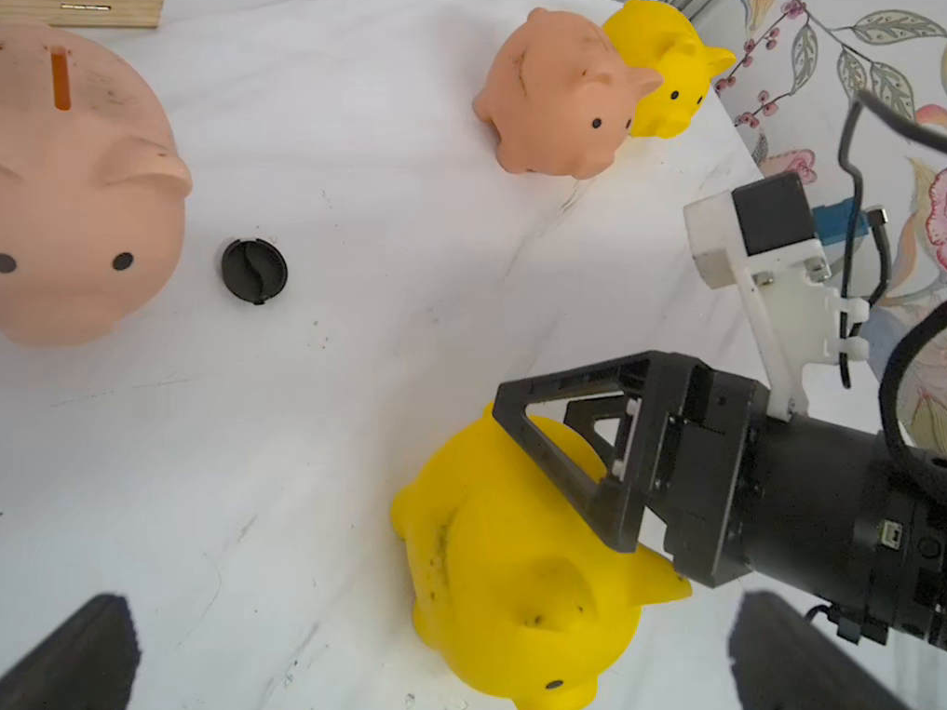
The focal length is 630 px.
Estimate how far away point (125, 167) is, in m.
0.220
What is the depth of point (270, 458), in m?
0.304
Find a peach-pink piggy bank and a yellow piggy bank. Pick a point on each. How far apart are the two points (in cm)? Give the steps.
Peach-pink piggy bank: at (38, 168), depth ≈ 20.6 cm
Yellow piggy bank: at (529, 599), depth ≈ 23.1 cm
Difference in the image plane ≈ 21.9 cm
Depth difference = 23.1 - 20.6 = 2.5 cm
Distance = √(difference in the image plane² + depth difference²) = √(21.9² + 2.5²) = 22.0 cm
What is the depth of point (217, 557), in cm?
27.3
